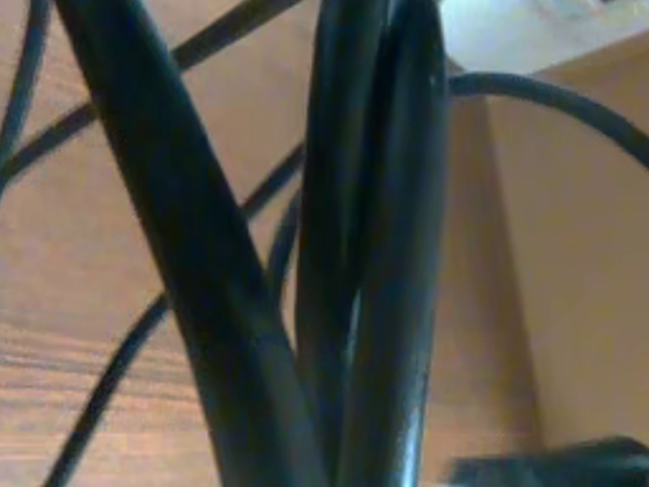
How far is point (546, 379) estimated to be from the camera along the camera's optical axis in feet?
3.27

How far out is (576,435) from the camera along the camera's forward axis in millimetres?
961

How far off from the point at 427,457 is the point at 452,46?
507mm

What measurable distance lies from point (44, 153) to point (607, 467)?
0.33 metres

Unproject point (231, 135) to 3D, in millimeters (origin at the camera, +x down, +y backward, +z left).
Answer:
(-78, -599, 66)

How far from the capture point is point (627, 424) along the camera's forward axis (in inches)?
36.60

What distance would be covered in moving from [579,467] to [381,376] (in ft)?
0.72

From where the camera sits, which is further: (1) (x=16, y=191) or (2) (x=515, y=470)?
(1) (x=16, y=191)

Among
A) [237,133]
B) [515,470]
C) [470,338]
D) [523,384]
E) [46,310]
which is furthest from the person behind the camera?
[523,384]

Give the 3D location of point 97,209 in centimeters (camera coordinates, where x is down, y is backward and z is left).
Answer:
(-1.9, -47.5, 12.8)

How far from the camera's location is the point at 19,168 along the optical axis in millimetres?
435

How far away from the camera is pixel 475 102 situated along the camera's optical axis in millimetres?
1072

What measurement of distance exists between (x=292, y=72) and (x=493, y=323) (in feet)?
1.31

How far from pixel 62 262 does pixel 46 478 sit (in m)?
0.11

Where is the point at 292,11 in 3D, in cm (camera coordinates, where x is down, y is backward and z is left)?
(-20.1, -71.6, 2.6)

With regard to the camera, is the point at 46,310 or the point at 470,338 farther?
the point at 470,338

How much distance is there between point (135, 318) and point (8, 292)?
0.268 feet

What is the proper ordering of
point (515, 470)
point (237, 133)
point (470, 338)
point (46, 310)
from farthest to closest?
point (470, 338)
point (237, 133)
point (46, 310)
point (515, 470)

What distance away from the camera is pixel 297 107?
68.2 cm

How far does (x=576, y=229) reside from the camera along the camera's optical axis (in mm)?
1013

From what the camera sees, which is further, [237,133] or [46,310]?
[237,133]

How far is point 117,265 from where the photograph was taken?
0.48 metres

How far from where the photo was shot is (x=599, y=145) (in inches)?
40.03
